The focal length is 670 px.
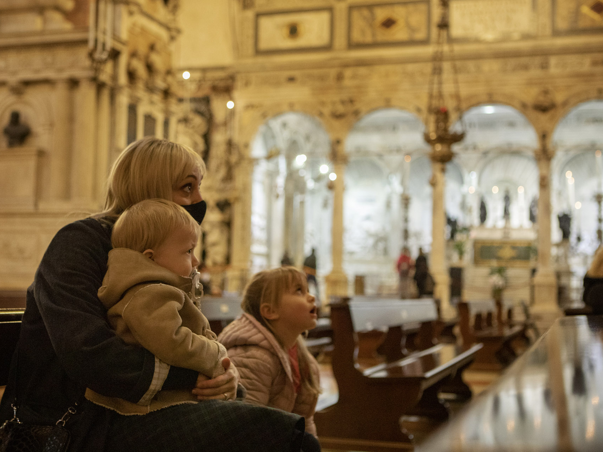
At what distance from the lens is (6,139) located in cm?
1059

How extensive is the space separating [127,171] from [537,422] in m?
1.66

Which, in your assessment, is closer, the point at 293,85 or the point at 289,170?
the point at 293,85

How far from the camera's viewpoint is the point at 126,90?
10.7 metres

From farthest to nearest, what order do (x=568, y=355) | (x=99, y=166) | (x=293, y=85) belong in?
(x=293, y=85) → (x=99, y=166) → (x=568, y=355)

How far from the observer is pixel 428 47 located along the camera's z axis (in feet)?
63.5

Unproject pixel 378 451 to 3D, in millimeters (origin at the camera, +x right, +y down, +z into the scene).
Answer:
(502, 1461, 4375)

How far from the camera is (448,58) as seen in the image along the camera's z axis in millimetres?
19033

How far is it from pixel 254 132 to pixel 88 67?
10.3 metres

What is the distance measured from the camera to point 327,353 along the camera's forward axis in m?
10.7

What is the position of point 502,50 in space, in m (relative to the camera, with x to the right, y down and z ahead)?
(5.57, -4.88, 18.81)

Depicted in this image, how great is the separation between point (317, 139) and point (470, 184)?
239 inches

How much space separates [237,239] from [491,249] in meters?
8.63

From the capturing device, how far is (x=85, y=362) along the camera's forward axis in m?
1.73

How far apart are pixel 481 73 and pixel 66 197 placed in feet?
42.3

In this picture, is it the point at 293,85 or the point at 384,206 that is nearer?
the point at 293,85

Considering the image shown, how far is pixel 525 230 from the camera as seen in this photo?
22701mm

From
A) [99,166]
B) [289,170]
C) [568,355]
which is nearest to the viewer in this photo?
[568,355]

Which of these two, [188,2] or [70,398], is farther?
[188,2]

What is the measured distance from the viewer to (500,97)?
1884 centimetres

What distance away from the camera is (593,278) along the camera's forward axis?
253 inches

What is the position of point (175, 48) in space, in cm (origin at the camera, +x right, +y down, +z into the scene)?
(-223, -313, 1181)

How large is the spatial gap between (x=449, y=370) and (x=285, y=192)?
1935cm
